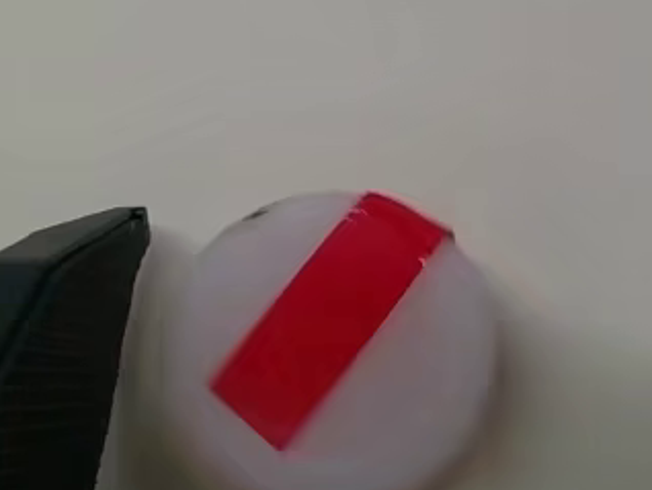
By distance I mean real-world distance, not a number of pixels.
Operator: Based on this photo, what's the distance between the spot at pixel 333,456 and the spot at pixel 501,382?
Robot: 2.6 cm.
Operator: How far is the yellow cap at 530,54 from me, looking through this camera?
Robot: Not found.
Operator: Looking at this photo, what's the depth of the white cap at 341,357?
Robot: 8.5 cm.
